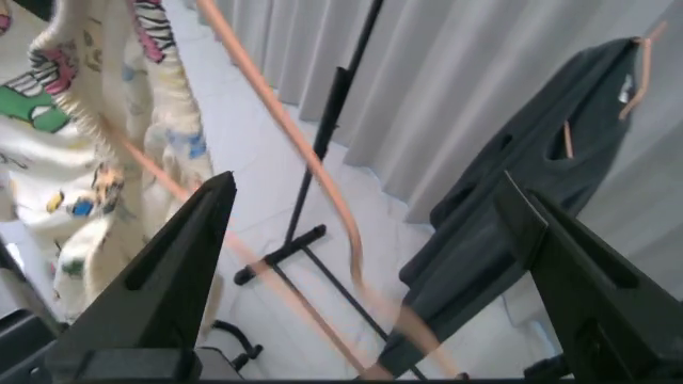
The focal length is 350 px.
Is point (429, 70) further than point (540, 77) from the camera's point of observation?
Yes

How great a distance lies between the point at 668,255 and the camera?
96.8 cm

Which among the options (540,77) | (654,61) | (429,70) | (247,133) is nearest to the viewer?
(654,61)

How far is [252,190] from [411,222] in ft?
2.375

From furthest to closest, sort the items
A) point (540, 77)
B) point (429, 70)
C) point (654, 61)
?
point (429, 70), point (540, 77), point (654, 61)

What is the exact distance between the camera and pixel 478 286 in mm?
525

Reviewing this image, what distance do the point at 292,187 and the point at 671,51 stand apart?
4.155ft

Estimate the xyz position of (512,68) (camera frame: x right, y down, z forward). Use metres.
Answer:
(0.558, -0.397, 1.092)

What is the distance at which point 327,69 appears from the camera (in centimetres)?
164.4

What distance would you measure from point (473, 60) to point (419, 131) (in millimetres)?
342

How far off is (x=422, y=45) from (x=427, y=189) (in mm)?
572

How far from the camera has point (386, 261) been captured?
1.396 meters

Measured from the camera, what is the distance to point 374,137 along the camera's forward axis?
162.5cm

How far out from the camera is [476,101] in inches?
48.25

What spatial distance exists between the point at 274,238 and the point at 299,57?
3.079ft

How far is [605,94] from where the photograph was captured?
17.90 inches

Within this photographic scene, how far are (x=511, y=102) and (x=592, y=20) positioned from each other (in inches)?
11.84

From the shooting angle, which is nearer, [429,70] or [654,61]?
[654,61]

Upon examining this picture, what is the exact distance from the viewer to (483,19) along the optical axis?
3.622 ft

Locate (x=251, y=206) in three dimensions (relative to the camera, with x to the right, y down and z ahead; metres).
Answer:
(-0.352, 0.056, 1.380)

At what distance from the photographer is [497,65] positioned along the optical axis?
1131mm

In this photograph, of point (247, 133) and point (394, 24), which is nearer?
point (394, 24)

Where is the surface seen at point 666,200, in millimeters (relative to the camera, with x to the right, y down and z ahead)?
(886, 21, 912)
